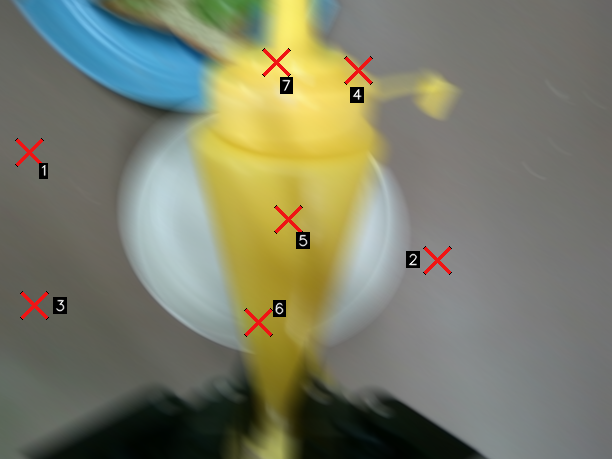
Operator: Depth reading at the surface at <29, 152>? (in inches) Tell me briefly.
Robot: About 10.7 inches from the camera.
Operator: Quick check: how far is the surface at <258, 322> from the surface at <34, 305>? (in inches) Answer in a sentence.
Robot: I'd say 12.4 inches.
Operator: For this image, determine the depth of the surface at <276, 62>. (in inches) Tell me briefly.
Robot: Somewhere near 3.7 inches.
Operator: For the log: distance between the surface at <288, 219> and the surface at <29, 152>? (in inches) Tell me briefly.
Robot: Approximately 10.9 inches.
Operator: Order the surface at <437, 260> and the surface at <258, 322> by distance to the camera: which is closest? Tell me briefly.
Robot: The surface at <258, 322>, it seems.
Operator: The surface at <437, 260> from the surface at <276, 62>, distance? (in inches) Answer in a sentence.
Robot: It's about 10.1 inches.
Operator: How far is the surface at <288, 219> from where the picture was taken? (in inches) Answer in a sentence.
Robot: The surface at <288, 219> sits about 3.6 inches away.
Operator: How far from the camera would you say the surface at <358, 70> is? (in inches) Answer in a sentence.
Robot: The surface at <358, 70> sits about 6.5 inches away.
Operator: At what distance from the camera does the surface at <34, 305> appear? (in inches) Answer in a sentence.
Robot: The surface at <34, 305> sits about 12.6 inches away.
